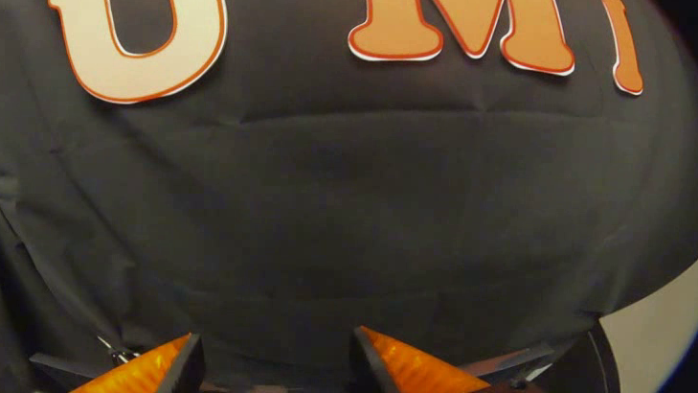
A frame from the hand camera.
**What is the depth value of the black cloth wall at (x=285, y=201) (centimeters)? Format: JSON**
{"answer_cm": 42.4}

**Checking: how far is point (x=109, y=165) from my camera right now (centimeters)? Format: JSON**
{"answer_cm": 36.8}

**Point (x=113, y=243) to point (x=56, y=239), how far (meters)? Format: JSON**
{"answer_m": 0.135}

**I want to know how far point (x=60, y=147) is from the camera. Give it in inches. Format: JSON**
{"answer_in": 13.3}

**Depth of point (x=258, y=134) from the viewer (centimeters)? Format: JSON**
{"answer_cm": 37.0}

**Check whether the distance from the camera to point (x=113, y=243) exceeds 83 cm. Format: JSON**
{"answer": false}

